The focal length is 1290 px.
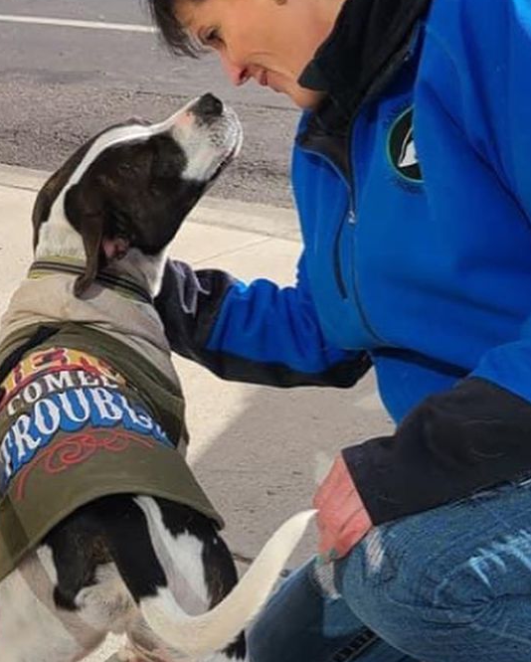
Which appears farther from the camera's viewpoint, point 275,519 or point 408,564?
point 275,519

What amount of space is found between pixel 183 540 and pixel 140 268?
0.82 m

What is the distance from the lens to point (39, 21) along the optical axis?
1071cm

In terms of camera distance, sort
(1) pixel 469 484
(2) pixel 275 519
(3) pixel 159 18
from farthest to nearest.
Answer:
1. (2) pixel 275 519
2. (3) pixel 159 18
3. (1) pixel 469 484

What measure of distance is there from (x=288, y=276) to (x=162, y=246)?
2.03 meters

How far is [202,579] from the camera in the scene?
1990 millimetres

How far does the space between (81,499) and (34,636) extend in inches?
9.9

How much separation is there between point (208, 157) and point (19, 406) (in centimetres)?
85

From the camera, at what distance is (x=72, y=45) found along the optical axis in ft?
31.7

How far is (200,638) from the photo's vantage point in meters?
1.81

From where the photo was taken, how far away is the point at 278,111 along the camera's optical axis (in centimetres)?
750

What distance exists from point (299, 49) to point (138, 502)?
785 mm

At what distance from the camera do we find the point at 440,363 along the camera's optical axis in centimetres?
210

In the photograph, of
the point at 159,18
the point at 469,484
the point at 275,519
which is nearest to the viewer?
the point at 469,484

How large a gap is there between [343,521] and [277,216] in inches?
149

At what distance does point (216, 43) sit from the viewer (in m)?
2.20

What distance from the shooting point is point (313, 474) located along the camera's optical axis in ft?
11.1

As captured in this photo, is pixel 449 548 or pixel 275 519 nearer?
pixel 449 548

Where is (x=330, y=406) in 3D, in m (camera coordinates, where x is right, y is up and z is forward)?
(0.19, -0.22, 3.80)

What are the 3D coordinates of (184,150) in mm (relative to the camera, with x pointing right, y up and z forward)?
(-170, 380, 2732)

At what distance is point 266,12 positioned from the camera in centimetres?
209

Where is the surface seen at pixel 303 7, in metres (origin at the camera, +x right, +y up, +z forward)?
(0.06, 0.52, 2.08)

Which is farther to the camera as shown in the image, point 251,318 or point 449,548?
point 251,318
